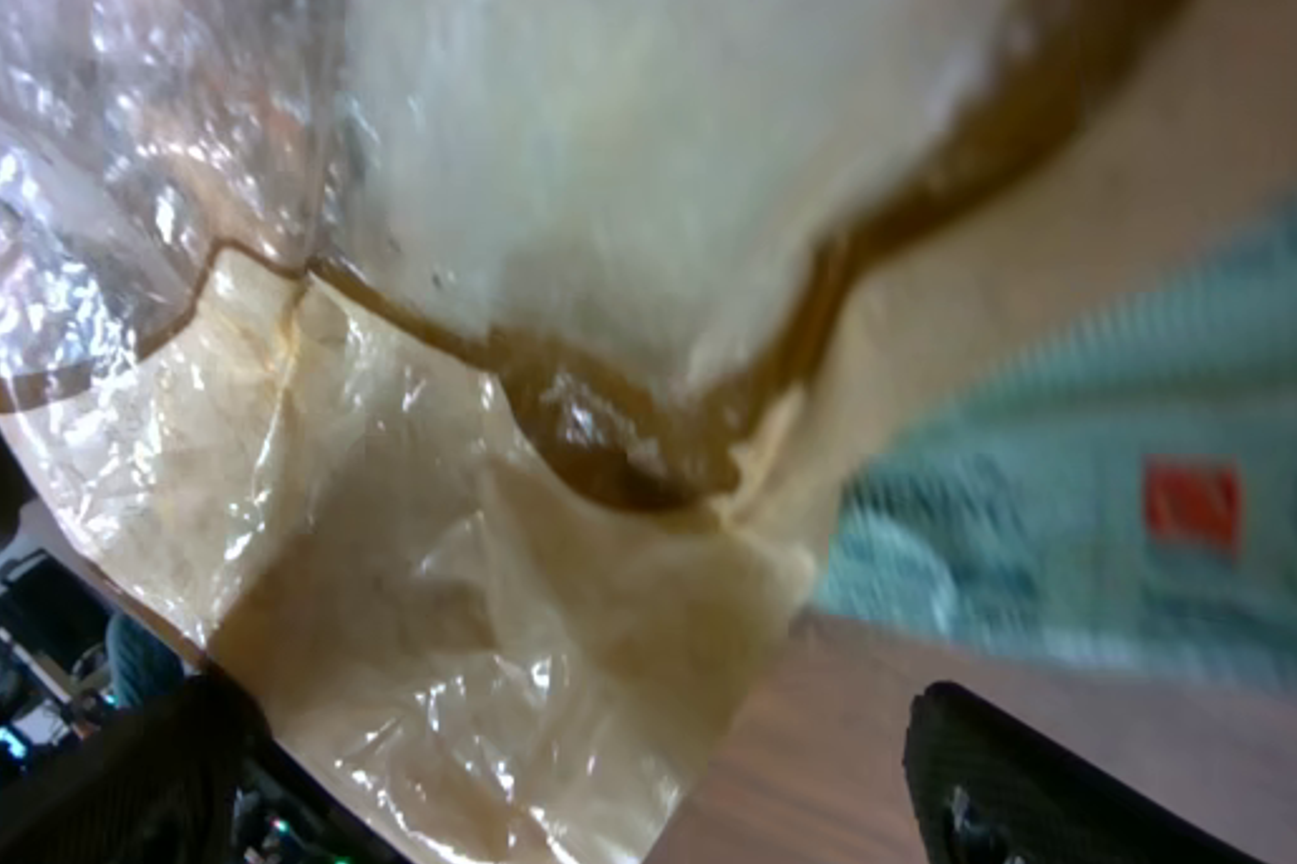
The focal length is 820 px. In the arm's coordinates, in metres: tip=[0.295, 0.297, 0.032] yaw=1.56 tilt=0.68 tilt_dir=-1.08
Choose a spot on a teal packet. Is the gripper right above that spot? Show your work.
Teal packet: pixel (1091, 497)
Where the gripper would land: (737, 513)
Gap right in the picture ≈ 0.037 m
Gap up in the picture ≈ 0.026 m
Picture right, in the arm's axes = (cos(yaw), sin(yaw)) = (cos(1.56), sin(1.56)) = (0.011, 1.000)
Picture up, in the arm's axes = (-sin(yaw), cos(yaw)) = (-1.000, 0.011)
Move = gap right × picture right + gap up × picture up = 0.037 × (0.011, 1.000) + 0.026 × (-1.000, 0.011) = (-0.026, 0.037) m
Target = tip + move = (0.295, 0.297) + (-0.026, 0.037) = (0.269, 0.334) m
Length of the move = √((-0.026)² + 0.037²) = 0.045 m
Lined up (within 0.02 m)? 0.045 ≥ 0.02, so no
